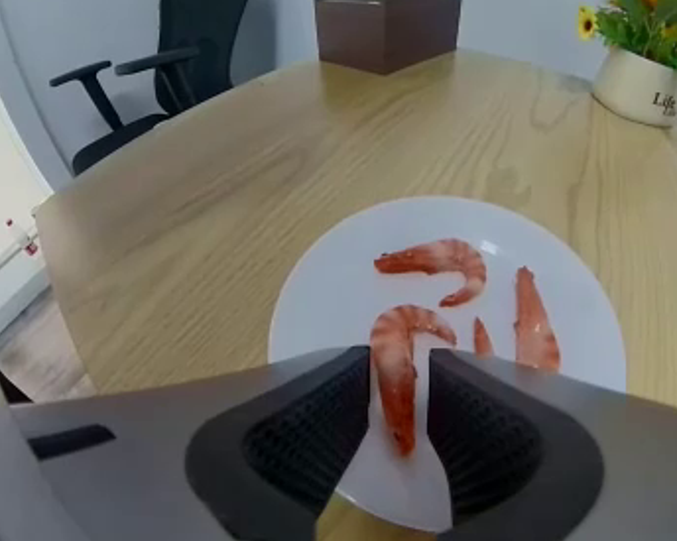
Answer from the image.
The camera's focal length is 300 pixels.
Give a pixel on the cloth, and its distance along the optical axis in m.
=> I don't see any cloth in this image.
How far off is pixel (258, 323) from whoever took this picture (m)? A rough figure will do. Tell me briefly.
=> Estimated at 0.14 meters.
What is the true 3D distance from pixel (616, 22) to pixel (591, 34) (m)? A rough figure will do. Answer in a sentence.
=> They're about 0.05 meters apart.
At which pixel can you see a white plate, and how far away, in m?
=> (331, 292), 0.14 meters
